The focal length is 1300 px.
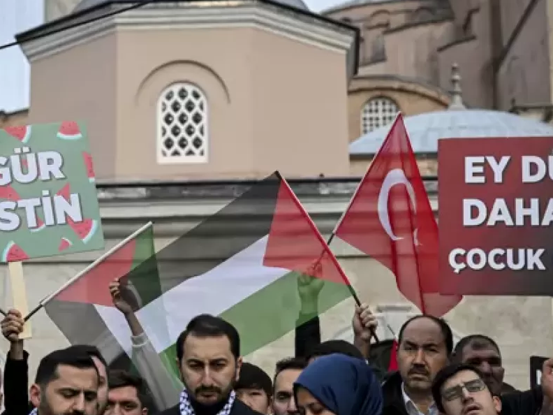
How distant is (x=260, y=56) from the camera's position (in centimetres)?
1902

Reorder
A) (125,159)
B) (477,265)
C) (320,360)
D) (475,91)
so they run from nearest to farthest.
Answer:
(320,360) → (477,265) → (125,159) → (475,91)

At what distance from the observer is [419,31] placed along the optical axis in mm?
47024

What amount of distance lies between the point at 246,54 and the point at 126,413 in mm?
13062

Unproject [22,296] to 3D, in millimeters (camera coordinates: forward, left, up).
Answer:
(6688, 1317, -463)

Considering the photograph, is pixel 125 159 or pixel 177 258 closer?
pixel 177 258

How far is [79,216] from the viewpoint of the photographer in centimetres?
781

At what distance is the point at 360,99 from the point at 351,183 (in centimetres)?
1999

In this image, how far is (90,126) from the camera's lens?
1908 centimetres

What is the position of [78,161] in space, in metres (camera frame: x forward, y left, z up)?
(7.94, 1.22, 0.29)

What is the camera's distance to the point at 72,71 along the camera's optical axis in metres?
19.4

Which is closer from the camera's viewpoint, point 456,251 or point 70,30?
point 456,251

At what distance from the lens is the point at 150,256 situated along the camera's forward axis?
741 centimetres

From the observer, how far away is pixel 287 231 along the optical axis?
754 centimetres

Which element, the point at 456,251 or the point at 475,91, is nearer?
the point at 456,251

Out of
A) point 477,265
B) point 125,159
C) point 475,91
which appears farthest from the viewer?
point 475,91

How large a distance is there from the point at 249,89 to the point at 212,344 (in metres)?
13.8

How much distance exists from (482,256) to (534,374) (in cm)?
265

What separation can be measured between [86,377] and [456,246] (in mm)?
2316

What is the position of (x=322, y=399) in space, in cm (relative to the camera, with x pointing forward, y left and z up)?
(476, -17, -70)

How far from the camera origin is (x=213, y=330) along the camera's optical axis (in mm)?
5343

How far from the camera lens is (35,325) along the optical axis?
1457 cm

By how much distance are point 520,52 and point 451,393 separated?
112 ft
